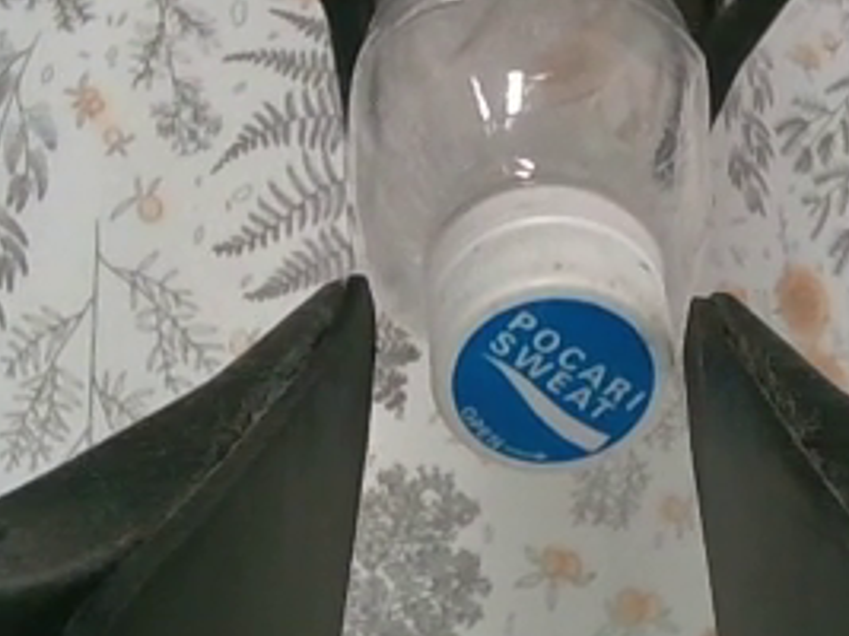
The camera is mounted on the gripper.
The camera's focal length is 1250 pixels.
width of the cap at [551, 351]: 1.1 in.
the bottle compared to the cap at [551, 351], nearer: The cap.
